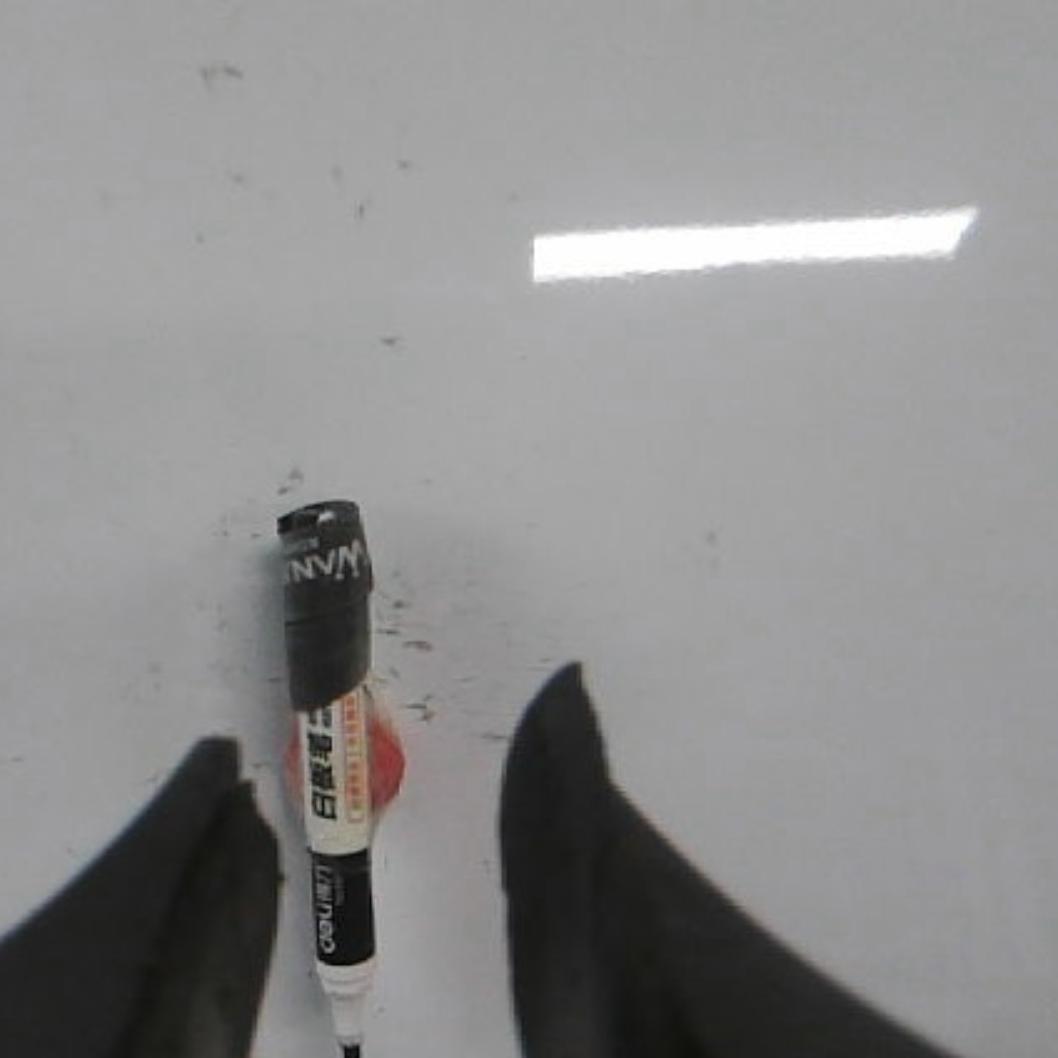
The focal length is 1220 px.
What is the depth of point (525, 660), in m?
0.299
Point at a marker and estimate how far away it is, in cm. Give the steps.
Location: (323, 535)
Edges: (298, 788), (370, 783)
Apparent size = sqrt((370 - 298)^2 + (788 - 783)^2) = 72 px
Physical size ≈ 1.7 cm
Depth = focal length * physical size / apparent size = 1220 * 1.7 / 72 = 28.8 cm
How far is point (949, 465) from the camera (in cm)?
28.6
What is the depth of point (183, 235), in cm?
28.0
